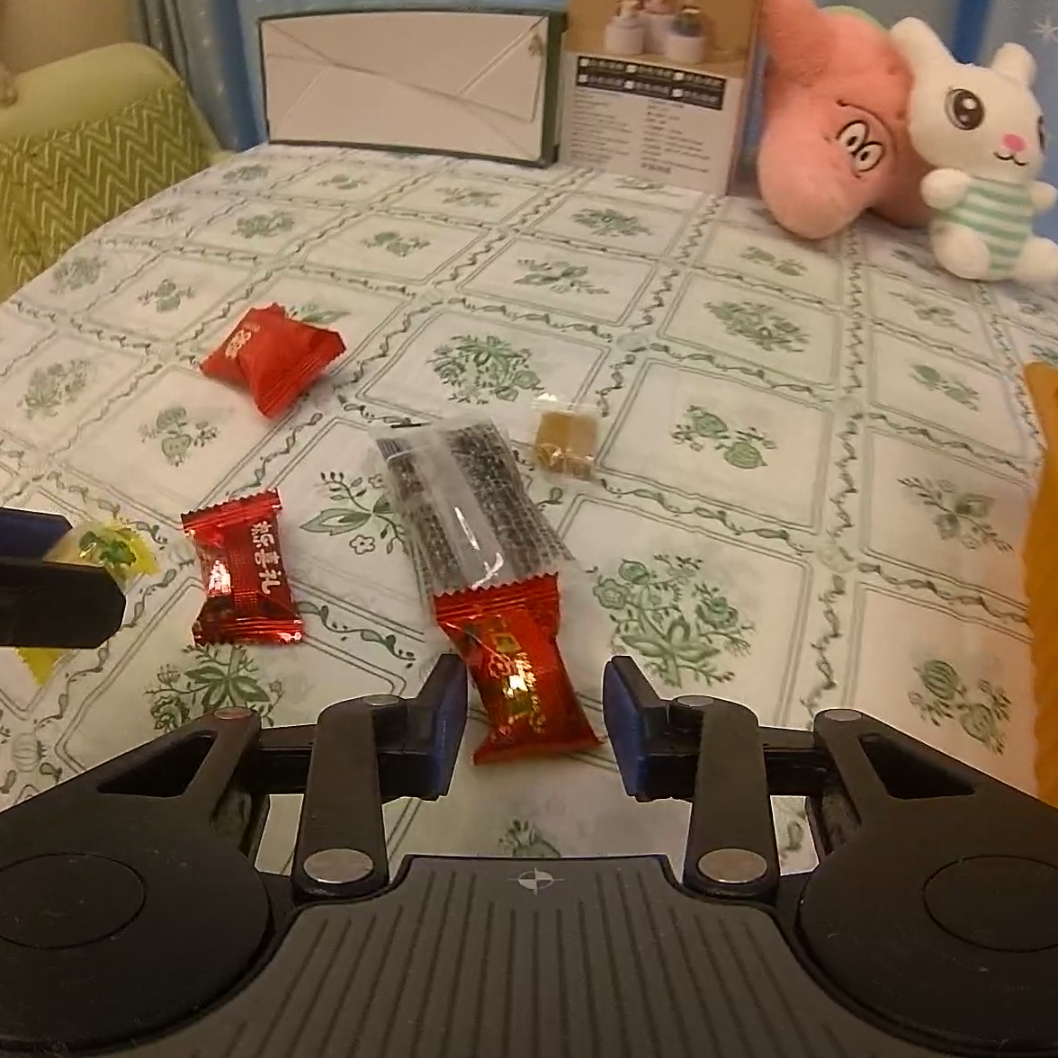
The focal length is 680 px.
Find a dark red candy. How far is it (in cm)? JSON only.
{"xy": [244, 573], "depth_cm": 18.4}
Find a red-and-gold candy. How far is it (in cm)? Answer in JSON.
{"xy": [515, 671], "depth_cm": 15.9}
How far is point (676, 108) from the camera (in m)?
0.410
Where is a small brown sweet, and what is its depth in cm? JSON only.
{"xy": [564, 436], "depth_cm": 23.5}
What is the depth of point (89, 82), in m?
0.848
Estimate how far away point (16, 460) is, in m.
0.233
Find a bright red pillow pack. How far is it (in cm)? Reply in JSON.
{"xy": [270, 353], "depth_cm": 24.7}
